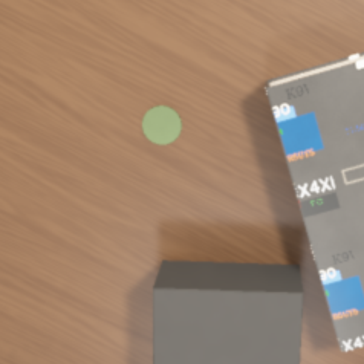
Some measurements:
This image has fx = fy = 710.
- range to the surface at (49, 60): 17.3 in
- range to the box at pixel (226, 320): 16.7 in
- range to the surface at (170, 26): 16.7 in
- range to the surface at (69, 116): 17.6 in
- range to the coin at pixel (162, 124): 17.3 in
- range to the surface at (2, 279): 19.0 in
- depth reading for the surface at (171, 86): 17.1 in
